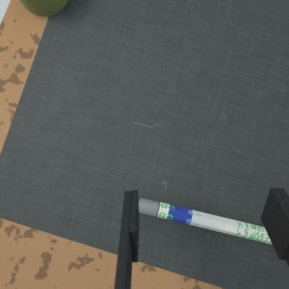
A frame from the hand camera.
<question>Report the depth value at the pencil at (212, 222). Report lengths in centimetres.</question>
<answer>Roughly 17.3 cm.</answer>
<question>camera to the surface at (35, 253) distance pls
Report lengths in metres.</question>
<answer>Roughly 0.183 m.</answer>
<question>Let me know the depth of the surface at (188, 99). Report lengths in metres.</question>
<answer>Roughly 0.189 m.</answer>
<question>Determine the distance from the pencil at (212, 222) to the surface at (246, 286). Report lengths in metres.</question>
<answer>Roughly 0.054 m.</answer>
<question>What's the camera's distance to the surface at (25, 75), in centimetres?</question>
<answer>Roughly 19.4 cm.</answer>
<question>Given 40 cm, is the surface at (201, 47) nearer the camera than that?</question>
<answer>Yes.</answer>
